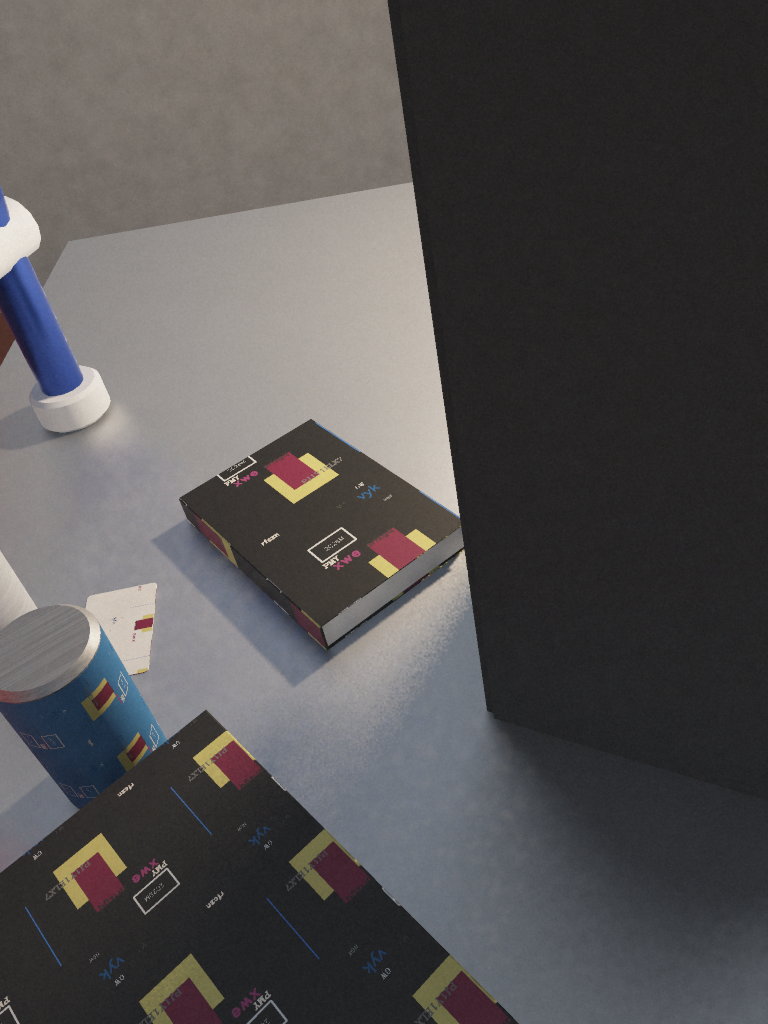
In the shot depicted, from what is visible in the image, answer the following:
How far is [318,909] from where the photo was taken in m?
0.402

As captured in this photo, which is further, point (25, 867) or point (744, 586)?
point (25, 867)

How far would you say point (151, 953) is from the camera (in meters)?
0.400

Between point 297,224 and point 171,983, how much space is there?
3.030 feet

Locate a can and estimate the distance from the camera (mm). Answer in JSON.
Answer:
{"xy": [73, 700], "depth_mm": 455}

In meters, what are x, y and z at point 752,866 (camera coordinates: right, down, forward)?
(0.186, 0.179, 0.441)

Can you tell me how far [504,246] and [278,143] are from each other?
2.569 meters

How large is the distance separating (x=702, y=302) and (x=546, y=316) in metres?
0.056

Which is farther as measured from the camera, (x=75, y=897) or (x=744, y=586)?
(x=75, y=897)

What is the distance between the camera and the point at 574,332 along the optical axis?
323 mm

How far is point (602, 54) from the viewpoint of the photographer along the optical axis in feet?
0.840

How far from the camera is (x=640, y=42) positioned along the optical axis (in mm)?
249

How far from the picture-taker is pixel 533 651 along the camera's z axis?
1.531 ft

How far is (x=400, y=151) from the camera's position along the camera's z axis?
8.981 ft

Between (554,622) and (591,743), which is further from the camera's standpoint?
(591,743)

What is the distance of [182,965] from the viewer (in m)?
0.394

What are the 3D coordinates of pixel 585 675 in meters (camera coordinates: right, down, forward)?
(0.106, 0.086, 0.461)

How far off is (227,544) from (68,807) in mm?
210
